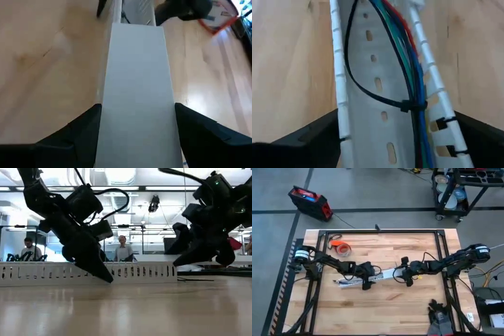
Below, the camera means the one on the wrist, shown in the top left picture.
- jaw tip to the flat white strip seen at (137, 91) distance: 0.018 m
